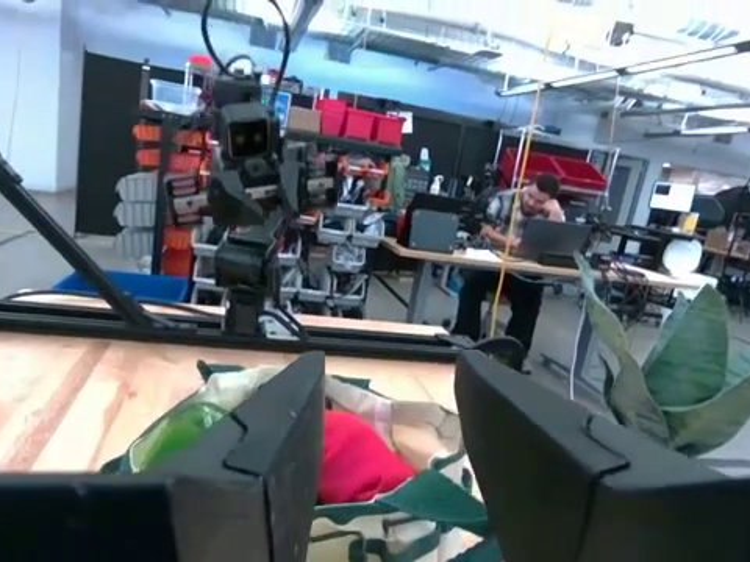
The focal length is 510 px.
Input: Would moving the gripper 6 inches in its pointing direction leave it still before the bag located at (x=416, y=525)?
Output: no
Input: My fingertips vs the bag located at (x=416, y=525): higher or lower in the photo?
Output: In the photo, the fingertips appear higher than the bag located at (x=416, y=525).
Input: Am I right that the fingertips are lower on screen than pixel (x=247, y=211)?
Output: Yes.
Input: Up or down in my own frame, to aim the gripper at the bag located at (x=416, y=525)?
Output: The gripper should go down.
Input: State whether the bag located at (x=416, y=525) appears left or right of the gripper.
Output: Easy: right.
